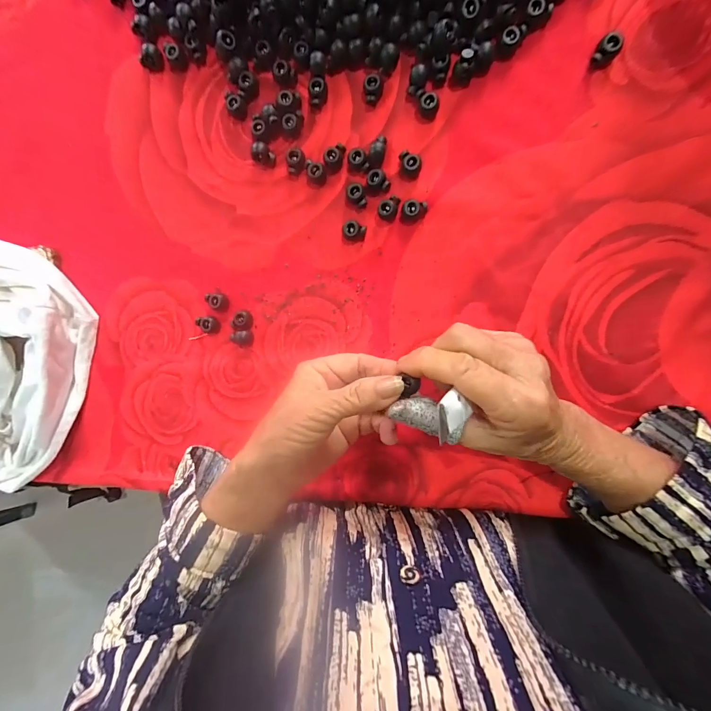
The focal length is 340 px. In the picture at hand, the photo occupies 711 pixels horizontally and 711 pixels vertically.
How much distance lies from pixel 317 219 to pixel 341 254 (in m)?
0.035

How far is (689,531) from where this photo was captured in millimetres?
214

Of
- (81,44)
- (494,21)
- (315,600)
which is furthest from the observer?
(81,44)

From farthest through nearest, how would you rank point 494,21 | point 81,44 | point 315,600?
point 81,44 > point 494,21 > point 315,600

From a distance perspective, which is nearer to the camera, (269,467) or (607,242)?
(269,467)

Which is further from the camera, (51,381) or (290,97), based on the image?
(51,381)

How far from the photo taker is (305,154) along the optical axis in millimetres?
278

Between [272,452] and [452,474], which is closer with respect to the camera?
[272,452]

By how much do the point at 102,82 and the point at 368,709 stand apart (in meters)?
0.474

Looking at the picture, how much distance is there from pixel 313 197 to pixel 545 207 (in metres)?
0.181

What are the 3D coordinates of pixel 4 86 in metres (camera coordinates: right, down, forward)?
(-0.312, -0.239, 0.304)

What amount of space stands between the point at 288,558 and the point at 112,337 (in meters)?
0.253

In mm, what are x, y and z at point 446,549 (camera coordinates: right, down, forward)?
(61, 131, 231)

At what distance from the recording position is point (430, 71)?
0.827 ft

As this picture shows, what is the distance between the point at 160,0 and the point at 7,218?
0.231 meters

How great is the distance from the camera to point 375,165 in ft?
0.883

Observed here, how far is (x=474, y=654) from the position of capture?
0.546ft

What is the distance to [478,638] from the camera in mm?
174

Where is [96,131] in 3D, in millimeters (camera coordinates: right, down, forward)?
(-227, -196, 299)

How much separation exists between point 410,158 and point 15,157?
0.352 m

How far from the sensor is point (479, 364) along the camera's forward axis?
0.187m

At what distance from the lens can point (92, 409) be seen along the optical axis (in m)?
0.325

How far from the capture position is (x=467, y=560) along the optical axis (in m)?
0.218
